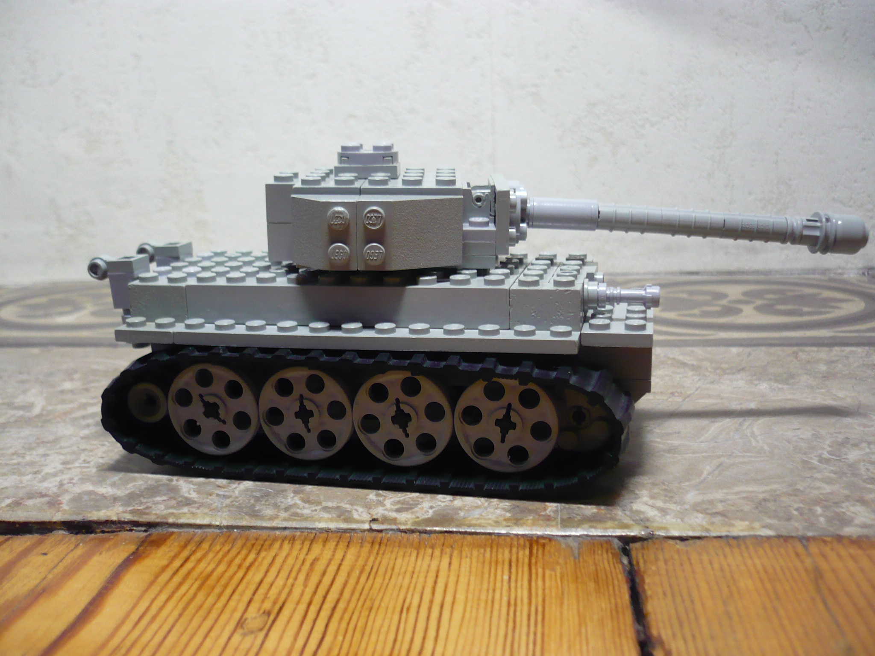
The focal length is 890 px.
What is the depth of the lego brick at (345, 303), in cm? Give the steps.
Edge pixels: (187, 299), (509, 307)
Actual span ≈ 7.8 cm
Span in the image = √((509 - 187)² + (307 - 299)²) = 322 px
Depth = focal length × actual span / span in the image = 890 × 7.8 / 322 = 21.6 cm
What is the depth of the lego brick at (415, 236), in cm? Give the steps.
Edge pixels: (357, 232), (462, 232)
Actual span ≈ 2.4 cm
Span in the image = 462 - 357 = 105 px
Depth = focal length × actual span / span in the image = 890 × 2.4 / 105 = 20.3 cm
